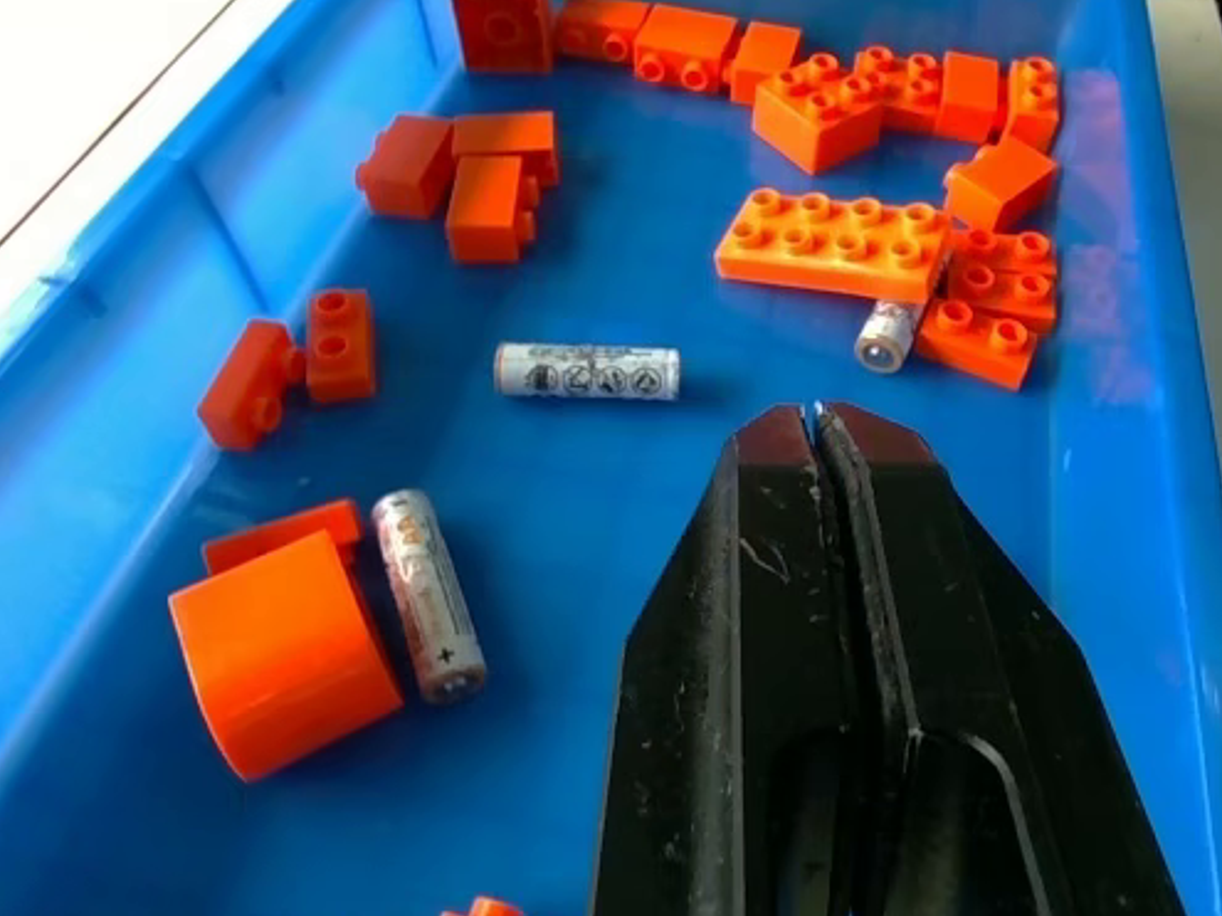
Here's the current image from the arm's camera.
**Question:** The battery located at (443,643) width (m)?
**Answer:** 0.012 m

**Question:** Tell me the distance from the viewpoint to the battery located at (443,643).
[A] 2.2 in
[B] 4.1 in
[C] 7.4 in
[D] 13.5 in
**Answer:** C

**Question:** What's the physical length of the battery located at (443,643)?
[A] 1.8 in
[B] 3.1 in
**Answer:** A

